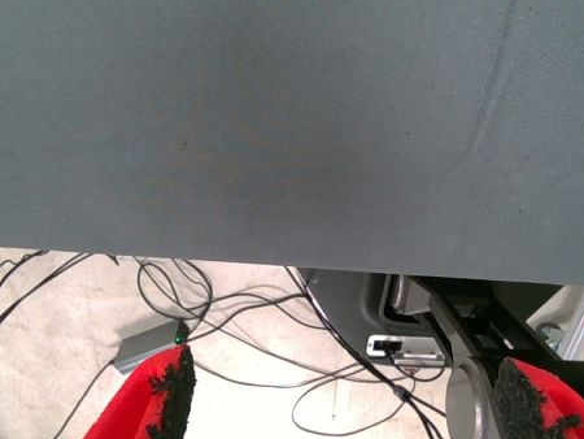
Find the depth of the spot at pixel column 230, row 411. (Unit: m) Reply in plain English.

Roughly 1.73 m.

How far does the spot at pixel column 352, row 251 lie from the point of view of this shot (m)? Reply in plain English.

About 0.25 m.

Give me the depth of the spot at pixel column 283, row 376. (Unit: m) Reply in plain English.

Maybe 1.64 m.

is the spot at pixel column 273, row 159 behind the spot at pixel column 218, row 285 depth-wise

No.

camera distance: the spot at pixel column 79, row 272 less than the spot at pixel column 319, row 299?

No.

